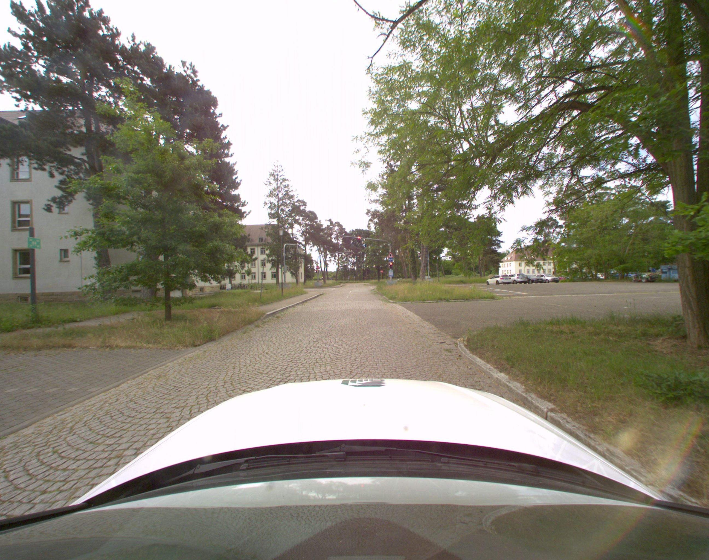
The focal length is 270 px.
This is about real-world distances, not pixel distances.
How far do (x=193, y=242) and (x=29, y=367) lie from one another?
5069 mm

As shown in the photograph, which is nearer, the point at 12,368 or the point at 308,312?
the point at 12,368

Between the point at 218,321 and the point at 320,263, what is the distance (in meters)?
52.1

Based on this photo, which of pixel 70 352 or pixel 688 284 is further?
pixel 70 352

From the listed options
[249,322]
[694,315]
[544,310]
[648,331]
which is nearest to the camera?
[694,315]

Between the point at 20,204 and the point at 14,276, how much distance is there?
520 centimetres

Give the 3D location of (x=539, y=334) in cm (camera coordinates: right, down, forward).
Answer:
(373, 116, 551)

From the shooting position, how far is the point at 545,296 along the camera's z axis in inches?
709

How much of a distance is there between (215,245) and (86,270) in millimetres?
18449

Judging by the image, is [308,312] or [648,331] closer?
[648,331]

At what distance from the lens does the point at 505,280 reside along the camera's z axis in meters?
38.1

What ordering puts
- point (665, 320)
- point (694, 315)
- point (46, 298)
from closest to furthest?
point (694, 315)
point (665, 320)
point (46, 298)

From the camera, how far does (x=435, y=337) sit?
6.98m

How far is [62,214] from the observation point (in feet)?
63.0

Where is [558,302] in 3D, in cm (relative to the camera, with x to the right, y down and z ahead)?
(1020, 119, 1357)

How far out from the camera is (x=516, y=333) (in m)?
5.73

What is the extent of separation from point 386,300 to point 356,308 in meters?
5.71

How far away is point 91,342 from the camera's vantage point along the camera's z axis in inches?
267

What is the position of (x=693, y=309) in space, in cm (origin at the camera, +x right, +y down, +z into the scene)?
(533, 49, 423)

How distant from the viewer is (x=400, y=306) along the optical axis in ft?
47.5

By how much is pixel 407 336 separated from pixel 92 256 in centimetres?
2417

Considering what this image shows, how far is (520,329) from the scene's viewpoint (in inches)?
239

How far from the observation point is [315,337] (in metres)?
6.91
